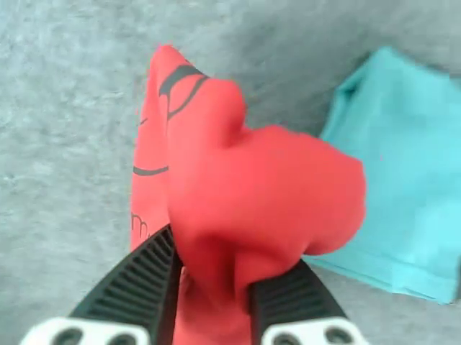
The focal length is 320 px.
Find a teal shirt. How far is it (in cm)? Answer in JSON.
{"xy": [403, 165], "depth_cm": 24.1}
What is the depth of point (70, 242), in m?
0.275
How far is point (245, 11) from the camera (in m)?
0.263
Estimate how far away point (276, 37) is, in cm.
26.6
